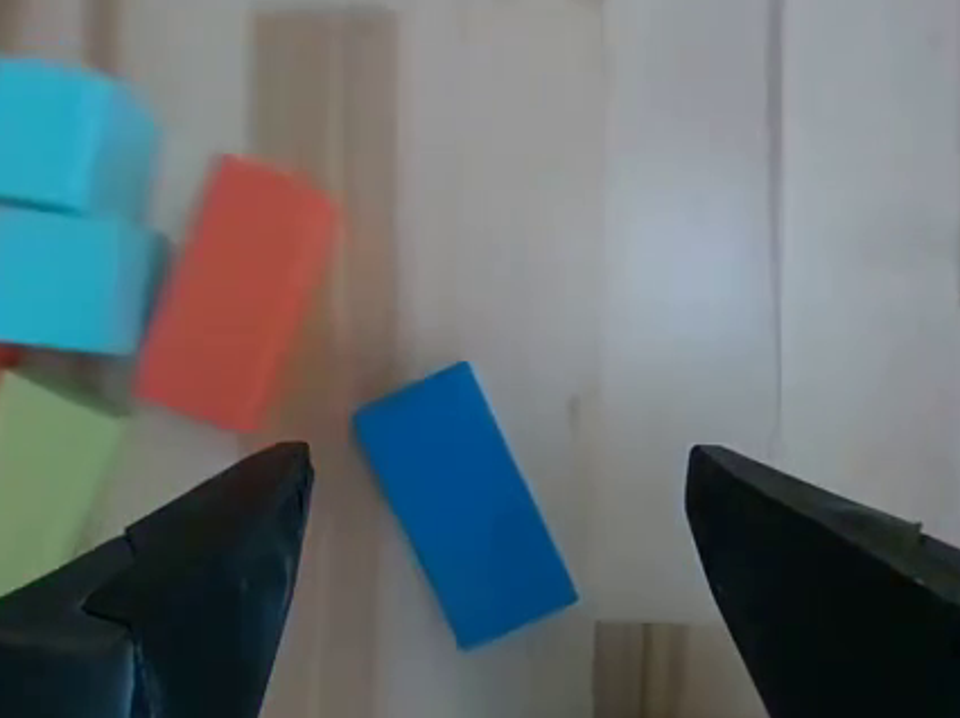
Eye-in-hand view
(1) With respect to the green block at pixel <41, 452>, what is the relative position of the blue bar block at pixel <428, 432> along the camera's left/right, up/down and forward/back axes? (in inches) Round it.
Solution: right: 4, up: 0, back: 0
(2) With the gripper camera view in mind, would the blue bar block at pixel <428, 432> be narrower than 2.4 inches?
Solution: yes
